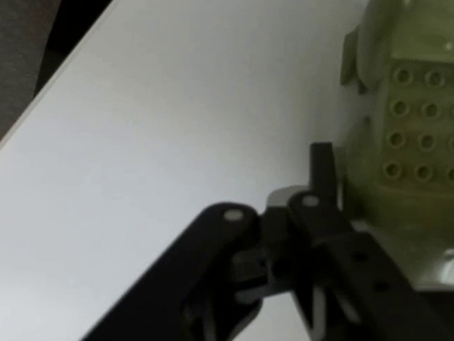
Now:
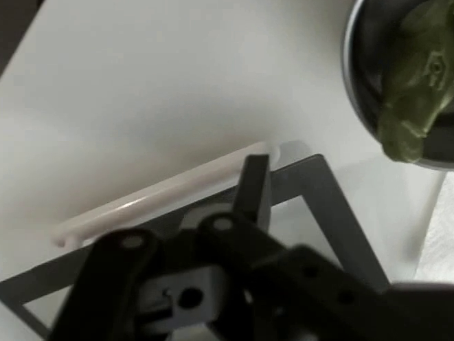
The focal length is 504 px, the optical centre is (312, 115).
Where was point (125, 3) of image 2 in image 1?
[255, 65]
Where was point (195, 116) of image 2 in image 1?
hidden
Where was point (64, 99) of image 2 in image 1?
[92, 258]
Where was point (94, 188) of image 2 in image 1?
out of view
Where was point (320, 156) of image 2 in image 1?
out of view
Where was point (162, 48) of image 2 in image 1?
hidden
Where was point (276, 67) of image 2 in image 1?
out of view
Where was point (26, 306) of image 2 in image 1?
out of view
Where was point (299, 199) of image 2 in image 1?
out of view
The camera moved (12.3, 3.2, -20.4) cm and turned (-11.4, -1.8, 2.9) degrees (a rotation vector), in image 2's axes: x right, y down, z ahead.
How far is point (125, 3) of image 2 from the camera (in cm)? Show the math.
Match in image 1: (255, 65)
Lens distortion: small
With the camera's turn undone = (255, 65) rotated by (11.4, 1.8, -2.9) degrees = (264, -37)
Shift in x = 264 - 125 = 139 px
Pixels from centre = 264 - 312 = -48 px
Depth = (focal length * move right - pixels from centre * move ahead) / shift = (504 * 12.3 - (-48) * (-20.4)) / 139 = (6199.2 - 979.2) / 139 = 5220 / 139 = 37.6 cm
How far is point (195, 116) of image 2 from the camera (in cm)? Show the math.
Match in image 1: hidden, so can't triangulate
Depth ≈ 40.4 cm
